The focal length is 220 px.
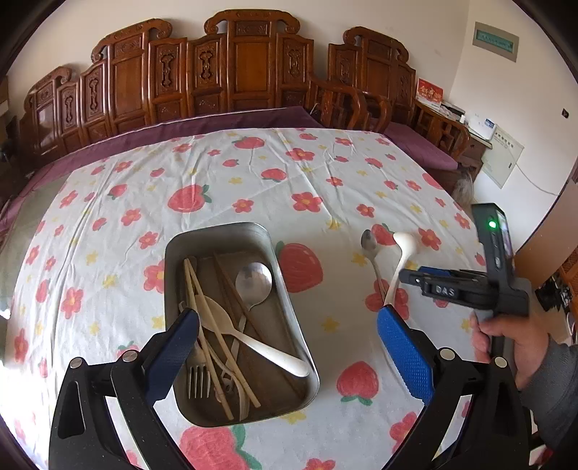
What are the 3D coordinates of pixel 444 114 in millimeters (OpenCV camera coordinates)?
(1126, -952, 1097)

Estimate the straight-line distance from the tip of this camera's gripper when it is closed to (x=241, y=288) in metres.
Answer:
0.132

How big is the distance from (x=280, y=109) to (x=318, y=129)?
57.9 cm

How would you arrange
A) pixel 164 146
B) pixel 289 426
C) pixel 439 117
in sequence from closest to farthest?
pixel 289 426, pixel 164 146, pixel 439 117

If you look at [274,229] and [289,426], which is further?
[274,229]

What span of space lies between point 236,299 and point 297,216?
0.558 ft

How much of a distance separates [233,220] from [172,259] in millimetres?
127

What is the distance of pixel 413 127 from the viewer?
1.255 m

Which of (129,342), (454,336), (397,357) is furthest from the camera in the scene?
(454,336)

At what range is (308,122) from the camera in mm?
940

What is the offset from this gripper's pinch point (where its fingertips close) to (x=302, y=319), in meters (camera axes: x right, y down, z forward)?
(0.016, 0.050, 0.117)

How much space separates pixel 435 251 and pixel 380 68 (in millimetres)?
1390

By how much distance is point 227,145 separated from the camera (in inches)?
19.73

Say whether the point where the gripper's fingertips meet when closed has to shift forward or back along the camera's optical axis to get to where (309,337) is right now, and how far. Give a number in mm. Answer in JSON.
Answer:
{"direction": "forward", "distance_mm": 104}

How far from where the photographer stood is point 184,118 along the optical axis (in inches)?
38.21

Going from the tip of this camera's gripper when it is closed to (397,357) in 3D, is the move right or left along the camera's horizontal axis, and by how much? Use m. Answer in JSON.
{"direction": "right", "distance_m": 0.051}

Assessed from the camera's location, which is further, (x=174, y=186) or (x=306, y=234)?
(x=174, y=186)

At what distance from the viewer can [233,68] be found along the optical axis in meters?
0.873

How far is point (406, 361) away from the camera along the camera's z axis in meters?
0.076

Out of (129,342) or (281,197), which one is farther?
(281,197)

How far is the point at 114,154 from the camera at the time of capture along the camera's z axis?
2.280ft

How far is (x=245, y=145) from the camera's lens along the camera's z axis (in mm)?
509

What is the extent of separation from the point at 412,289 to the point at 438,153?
3.594ft

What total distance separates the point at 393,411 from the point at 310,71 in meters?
1.421

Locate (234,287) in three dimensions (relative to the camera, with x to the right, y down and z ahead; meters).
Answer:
(-0.064, 0.049, 0.255)

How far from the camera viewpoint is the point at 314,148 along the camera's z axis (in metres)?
0.530

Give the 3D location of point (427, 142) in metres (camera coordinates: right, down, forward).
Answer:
(0.835, -0.624, 1.044)
